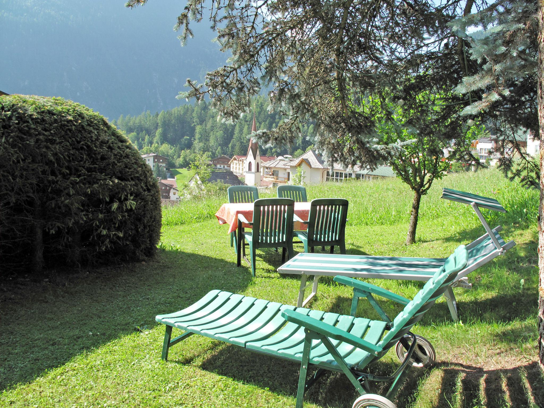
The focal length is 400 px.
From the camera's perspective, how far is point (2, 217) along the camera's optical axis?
167 inches

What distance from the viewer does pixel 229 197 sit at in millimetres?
7906

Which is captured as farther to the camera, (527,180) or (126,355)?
(527,180)

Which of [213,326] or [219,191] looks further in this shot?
[219,191]

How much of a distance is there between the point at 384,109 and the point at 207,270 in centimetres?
340

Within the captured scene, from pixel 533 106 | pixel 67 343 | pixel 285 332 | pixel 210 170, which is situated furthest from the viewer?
pixel 210 170

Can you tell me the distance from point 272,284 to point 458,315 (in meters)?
2.31

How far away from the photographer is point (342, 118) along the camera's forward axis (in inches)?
206

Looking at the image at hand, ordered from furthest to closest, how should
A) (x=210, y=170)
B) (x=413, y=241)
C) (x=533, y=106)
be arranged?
1. (x=210, y=170)
2. (x=413, y=241)
3. (x=533, y=106)

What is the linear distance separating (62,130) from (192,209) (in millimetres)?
6371

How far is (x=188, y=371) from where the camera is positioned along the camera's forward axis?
9.90 feet

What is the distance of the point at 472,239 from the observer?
22.3ft

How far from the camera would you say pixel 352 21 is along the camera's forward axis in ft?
17.9

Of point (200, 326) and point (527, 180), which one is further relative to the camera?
point (527, 180)

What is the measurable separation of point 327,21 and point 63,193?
3982 millimetres

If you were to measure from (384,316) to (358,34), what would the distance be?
4.03 m

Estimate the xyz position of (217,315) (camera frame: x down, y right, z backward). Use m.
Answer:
(0.88, -0.43, -3.14)

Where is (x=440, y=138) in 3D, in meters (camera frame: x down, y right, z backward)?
(-0.78, 2.00, -4.71)

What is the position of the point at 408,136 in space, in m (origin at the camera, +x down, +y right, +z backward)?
(-1.21, 2.45, -7.12)

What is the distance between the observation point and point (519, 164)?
5.12 meters

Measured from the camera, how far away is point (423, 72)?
5.45m

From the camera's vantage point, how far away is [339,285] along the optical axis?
5.00 metres

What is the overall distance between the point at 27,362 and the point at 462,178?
15.1 meters
